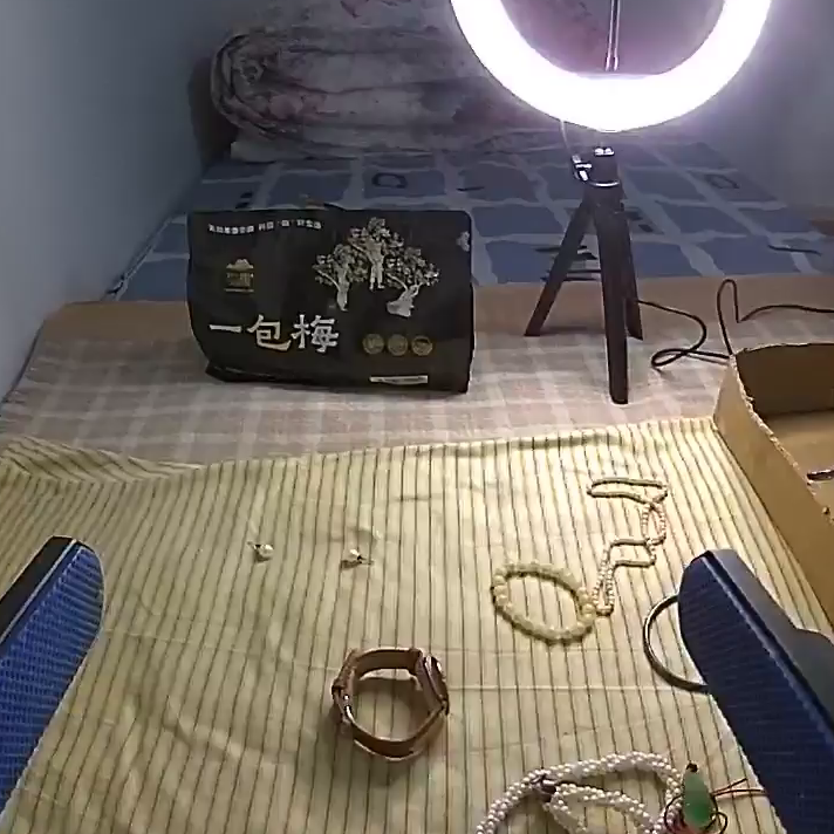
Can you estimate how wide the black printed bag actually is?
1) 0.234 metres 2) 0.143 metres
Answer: 2
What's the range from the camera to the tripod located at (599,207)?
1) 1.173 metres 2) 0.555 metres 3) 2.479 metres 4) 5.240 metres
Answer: 2
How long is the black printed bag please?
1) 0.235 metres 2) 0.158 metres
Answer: 1
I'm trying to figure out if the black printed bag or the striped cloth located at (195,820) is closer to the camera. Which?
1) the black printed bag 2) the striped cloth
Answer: 2
